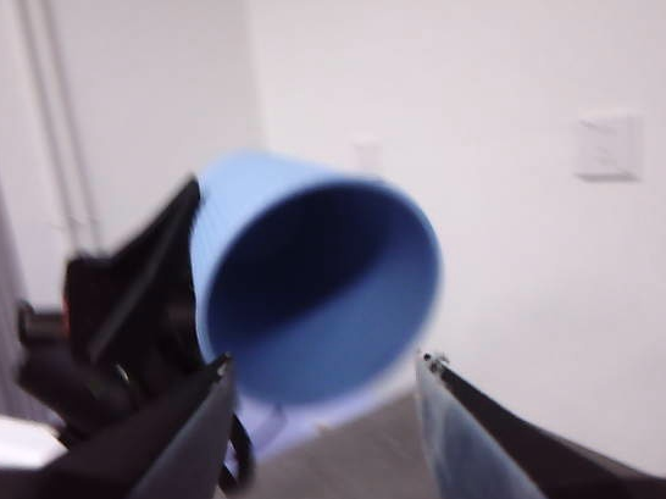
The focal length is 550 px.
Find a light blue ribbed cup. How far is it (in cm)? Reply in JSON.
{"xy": [317, 262], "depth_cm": 26.8}
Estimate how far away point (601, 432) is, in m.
0.893
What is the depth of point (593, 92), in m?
0.764
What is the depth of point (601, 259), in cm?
81.2
